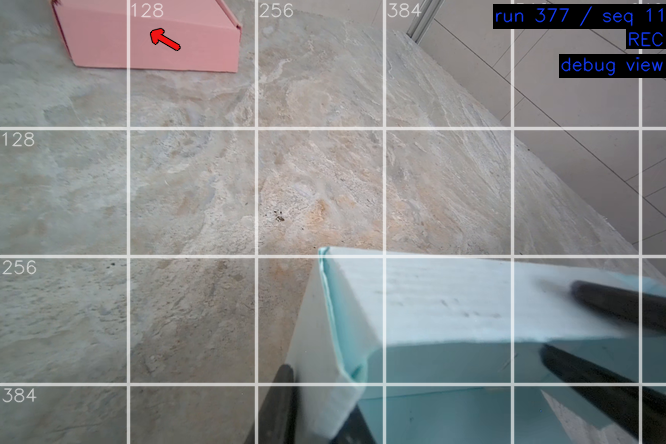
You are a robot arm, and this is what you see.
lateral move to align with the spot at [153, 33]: 0.137 metres left
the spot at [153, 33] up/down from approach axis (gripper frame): 0.132 metres up
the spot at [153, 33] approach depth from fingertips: 0.222 metres
